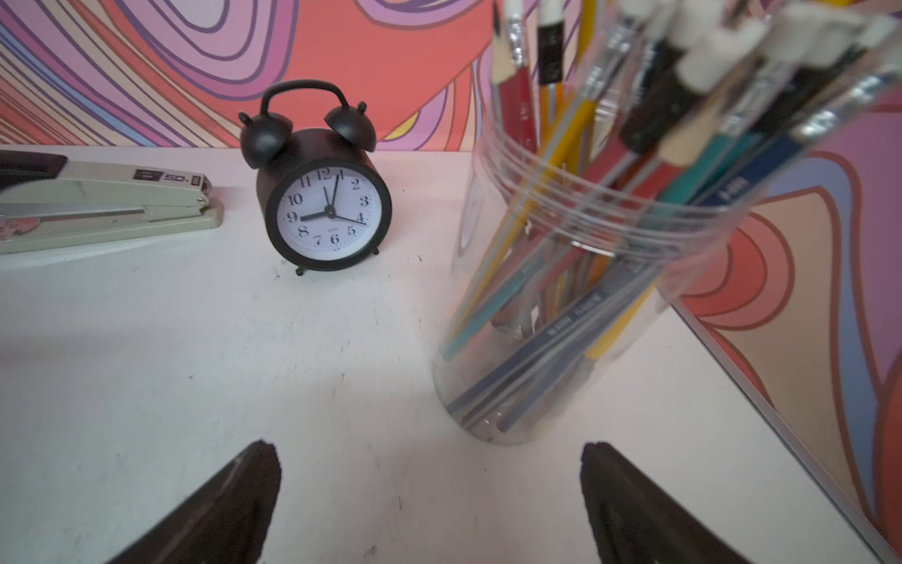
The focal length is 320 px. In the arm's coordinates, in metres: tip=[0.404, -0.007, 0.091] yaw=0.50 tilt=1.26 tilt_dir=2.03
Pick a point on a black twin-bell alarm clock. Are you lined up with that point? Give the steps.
Black twin-bell alarm clock: pixel (328, 194)
Spot straight below the gripper: (416, 522)
Error right in the picture ~ -0.071 m
Error up in the picture ~ 0.155 m
Picture right, in the arm's axes = (cos(yaw), sin(yaw)) = (cos(0.50), sin(0.50)) = (0.878, 0.479)
Picture up, in the arm's axes = (-sin(yaw), cos(yaw)) = (-0.479, 0.878)
Move = error right * picture right + error up * picture up = -0.071 * (0.878, 0.479) + 0.155 * (-0.479, 0.878) = (-0.137, 0.102) m
Goal = tip + move = (0.404, -0.007) + (-0.137, 0.102) = (0.267, 0.095) m
Distance to move = sqrt((-0.137)**2 + 0.102**2) = 0.171 m
Lined up (within 0.02 m)? 0.171 >= 0.02, so no
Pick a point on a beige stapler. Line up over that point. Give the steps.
Beige stapler: pixel (108, 199)
Spot straight below the gripper: (416, 522)
Error right in the picture ~ -0.238 m
Error up in the picture ~ 0.170 m
Picture right, in the arm's axes = (cos(yaw), sin(yaw)) = (cos(0.50), sin(0.50)) = (0.878, 0.479)
Picture up, in the arm's axes = (-sin(yaw), cos(yaw)) = (-0.479, 0.878)
Move = error right * picture right + error up * picture up = -0.238 * (0.878, 0.479) + 0.170 * (-0.479, 0.878) = (-0.290, 0.035) m
Goal = tip + move = (0.404, -0.007) + (-0.290, 0.035) = (0.114, 0.028) m
Distance to move = sqrt((-0.290)**2 + 0.035**2) = 0.292 m
Already lined up (within 0.02 m)? 0.292 >= 0.02, so no
